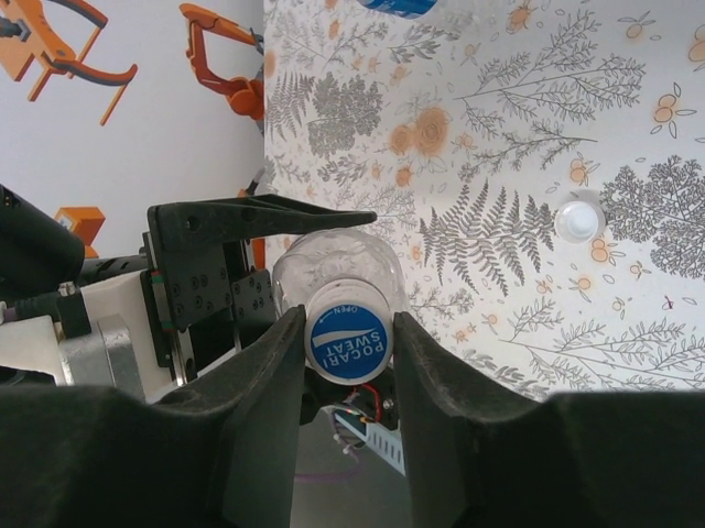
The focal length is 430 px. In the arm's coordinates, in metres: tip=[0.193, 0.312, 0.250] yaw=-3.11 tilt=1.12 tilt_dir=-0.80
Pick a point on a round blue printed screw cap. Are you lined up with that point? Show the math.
Round blue printed screw cap: pixel (350, 344)
Where the gripper would land if lowered vertically: (642, 262)
Gap right in the picture: about 0.012 m, after correcting for the viewing angle (in raw pixels, the point is left of the landing spot)
Gap up in the picture: about -0.005 m
Picture right, in the arm's axes = (cos(yaw), sin(yaw)) = (cos(-3.11), sin(-3.11)) = (-1.000, -0.032)
Picture up, in the arm's axes = (-sin(yaw), cos(yaw)) = (0.032, -1.000)
Move = gap right * picture right + gap up * picture up = 0.012 * (-1.000, -0.032) + (-0.005) * (0.032, -1.000) = (-0.012, 0.005) m
New position = tip + move = (0.193, 0.312) + (-0.012, 0.005) = (0.181, 0.317) m
Distance to move = sqrt((-0.012)^2 + 0.005^2) = 0.013 m
Lined up (within 0.02 m)? 0.013 < 0.02, so yes
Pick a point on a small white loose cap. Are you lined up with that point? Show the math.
Small white loose cap: pixel (578, 220)
Where the gripper would land if lowered vertically: (642, 262)
Gap right in the picture: about -0.044 m
Gap up in the picture: about 0.025 m
Picture right, in the arm's axes = (cos(yaw), sin(yaw)) = (cos(-3.11), sin(-3.11)) = (-1.000, -0.032)
Picture up, in the arm's axes = (-sin(yaw), cos(yaw)) = (0.032, -1.000)
Move = gap right * picture right + gap up * picture up = -0.044 * (-1.000, -0.032) + 0.025 * (0.032, -1.000) = (0.045, -0.024) m
New position = tip + move = (0.193, 0.312) + (0.045, -0.024) = (0.238, 0.288) m
Distance to move = sqrt(0.045^2 + (-0.024)^2) = 0.051 m
Lined up (within 0.02 m)? 0.051 >= 0.02, so no
